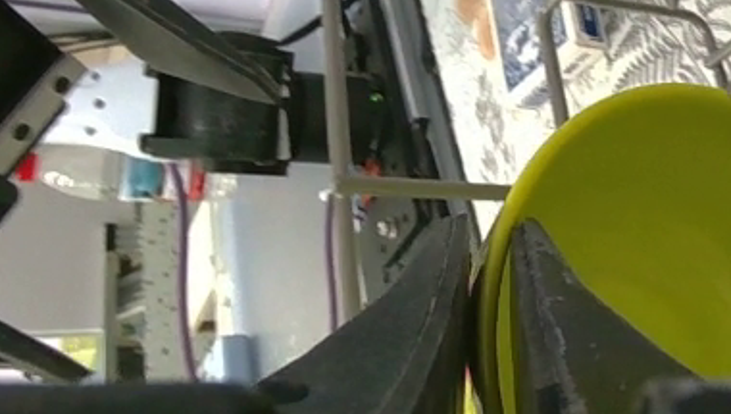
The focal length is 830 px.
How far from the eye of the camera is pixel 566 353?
0.081 m

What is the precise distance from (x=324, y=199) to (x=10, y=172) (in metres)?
0.409

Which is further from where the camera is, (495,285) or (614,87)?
(614,87)

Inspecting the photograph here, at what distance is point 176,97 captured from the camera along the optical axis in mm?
529

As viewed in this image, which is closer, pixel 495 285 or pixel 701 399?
pixel 701 399

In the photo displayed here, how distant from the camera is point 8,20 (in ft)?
0.908

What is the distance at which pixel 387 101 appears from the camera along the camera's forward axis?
566mm

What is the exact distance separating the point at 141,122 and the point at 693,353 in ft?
1.349

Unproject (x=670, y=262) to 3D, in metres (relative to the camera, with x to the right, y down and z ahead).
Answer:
(0.072, 0.013, 0.189)

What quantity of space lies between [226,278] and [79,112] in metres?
0.516

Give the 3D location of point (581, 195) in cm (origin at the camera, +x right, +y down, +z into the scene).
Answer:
(4.7, -0.2, 17.6)

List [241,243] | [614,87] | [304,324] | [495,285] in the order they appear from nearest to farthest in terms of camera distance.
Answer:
[495,285] < [614,87] < [304,324] < [241,243]

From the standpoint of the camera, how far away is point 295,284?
0.774 metres

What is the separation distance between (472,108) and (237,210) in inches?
22.04

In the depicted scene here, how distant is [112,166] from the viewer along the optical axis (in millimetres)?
966

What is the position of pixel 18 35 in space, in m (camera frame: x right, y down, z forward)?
(-0.109, -0.055, 0.280)

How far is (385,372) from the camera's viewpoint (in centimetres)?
8.0

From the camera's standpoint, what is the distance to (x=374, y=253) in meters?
0.595

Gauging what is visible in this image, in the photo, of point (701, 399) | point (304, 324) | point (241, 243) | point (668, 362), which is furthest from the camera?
point (241, 243)

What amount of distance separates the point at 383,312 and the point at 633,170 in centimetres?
10.0

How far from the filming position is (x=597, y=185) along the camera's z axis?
17.6cm

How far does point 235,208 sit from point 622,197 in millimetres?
842

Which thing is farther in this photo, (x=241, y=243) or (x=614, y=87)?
(x=241, y=243)
